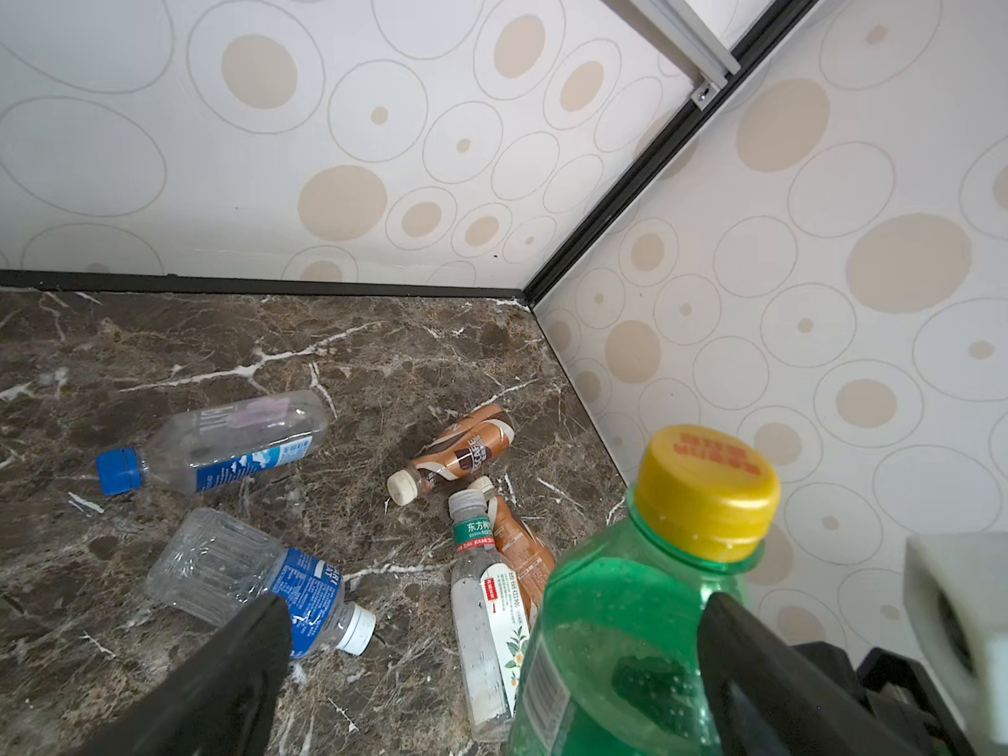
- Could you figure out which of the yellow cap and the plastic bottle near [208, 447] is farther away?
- The plastic bottle, by depth.
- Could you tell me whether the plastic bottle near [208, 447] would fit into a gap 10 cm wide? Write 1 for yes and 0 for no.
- 1
